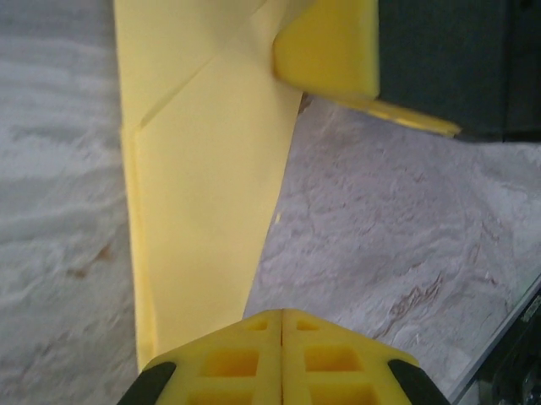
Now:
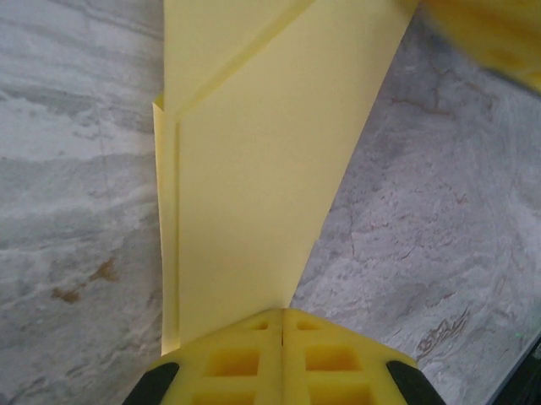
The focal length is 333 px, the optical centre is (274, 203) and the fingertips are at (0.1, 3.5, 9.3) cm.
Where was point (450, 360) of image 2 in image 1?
[427, 323]
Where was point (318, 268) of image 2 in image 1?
[281, 245]
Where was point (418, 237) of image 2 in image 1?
[378, 214]
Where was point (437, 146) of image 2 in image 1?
[386, 134]
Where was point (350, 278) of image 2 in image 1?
[313, 253]
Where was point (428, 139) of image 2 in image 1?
[376, 129]
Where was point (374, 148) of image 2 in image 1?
[323, 142]
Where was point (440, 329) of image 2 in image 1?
[413, 295]
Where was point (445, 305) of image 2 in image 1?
[414, 274]
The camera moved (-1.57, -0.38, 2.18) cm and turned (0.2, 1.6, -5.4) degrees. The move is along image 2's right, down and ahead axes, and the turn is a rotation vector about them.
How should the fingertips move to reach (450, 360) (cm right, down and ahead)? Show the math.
In image 1: (427, 323)
Lens distortion: small
Corrected for the turn = (427, 323) rotated by (-0.2, -1.6, 5.4) degrees = (404, 336)
Disparity in x = 404 − 450 = -46 px
Pixels from centre = 404 − 274 = 130 px
Depth = (focal length × move right − pixels from centre × move ahead) ÷ disparity = (333 × (-1.57) − 130 × 2.18) ÷ (-46) = (-522.81 − 283.4) ÷ (-46) = -806.21 ÷ (-46) = 17.5 cm
Right of the camera ≈ 9.4 cm
Down from the camera ≈ 8.4 cm
Offset = (right, down, depth) − fingertips = (9.4, 8.4, 17.5) − (0.1, 3.5, 9.3) = (9.3, 4.9, 8.2) cm
Between the fingers? no
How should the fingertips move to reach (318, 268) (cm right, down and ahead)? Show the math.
In image 1: (281, 245)
Lens distortion: small
Corrected for the turn = (281, 245) rotated by (-0.2, -1.6, 5.4) degrees = (268, 246)
Disparity in x = 268 − 318 = -50 px
Pixels from centre = 268 − 274 = -6 px
Depth = (focal length × move right − pixels from centre × move ahead) ÷ disparity = (333 × (-1.57) − (-6) × 2.18) ÷ (-50) = (-522.81 − (-13.08)) ÷ (-50) = -509.73 ÷ (-50) = 10.2 cm
Right of the camera = (x − centre x) × depth ÷ focal length = (318 − 274) × 10.2 ÷ 333 = 1.3 cm
Down from the camera = (y − centre y) × depth ÷ focal length = (268 − 203) × 10.2 ÷ 333 = 2.0 cm
Offset = (right, down, depth) − fingertips = (1.3, 2.0, 10.2) − (0.1, 3.5, 9.3) = (1.2, -1.5, 0.9) cm
Between the fingers? maybe
